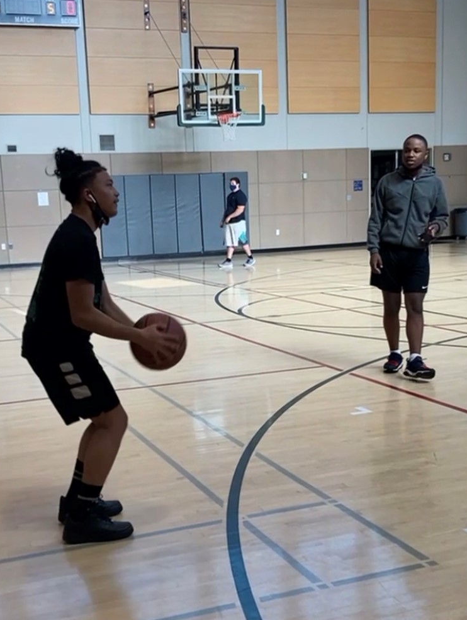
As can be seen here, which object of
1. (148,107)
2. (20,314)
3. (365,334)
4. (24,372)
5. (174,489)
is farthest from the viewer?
(148,107)

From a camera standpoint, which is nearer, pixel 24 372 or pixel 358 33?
pixel 24 372

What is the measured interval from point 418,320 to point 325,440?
67.9 inches

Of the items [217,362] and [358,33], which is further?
[358,33]

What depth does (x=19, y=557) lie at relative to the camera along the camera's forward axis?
10.4ft

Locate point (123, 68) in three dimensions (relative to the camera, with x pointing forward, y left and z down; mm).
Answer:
(19253, 2724, -5967)

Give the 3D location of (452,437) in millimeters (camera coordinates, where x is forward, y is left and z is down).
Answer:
(4598, -1302, 758)

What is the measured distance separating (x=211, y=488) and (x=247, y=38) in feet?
59.3

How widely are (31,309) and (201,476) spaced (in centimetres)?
136

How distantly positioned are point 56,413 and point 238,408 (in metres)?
1.30

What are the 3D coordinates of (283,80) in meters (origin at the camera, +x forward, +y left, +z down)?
(20.69, -1.32, -6.07)

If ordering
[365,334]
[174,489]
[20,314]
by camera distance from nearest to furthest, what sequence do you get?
[174,489] < [365,334] < [20,314]

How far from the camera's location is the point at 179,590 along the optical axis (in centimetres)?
285

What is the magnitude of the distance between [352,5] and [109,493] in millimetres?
19976

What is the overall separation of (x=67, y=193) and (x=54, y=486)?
161 cm

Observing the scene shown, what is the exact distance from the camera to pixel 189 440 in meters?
4.71

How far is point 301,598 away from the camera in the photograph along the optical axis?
2771 millimetres

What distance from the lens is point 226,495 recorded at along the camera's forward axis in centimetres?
380

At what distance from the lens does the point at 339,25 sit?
21096 millimetres

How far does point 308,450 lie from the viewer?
4.46m

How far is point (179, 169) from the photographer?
2028 centimetres

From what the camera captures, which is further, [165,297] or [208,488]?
[165,297]

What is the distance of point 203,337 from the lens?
829 cm
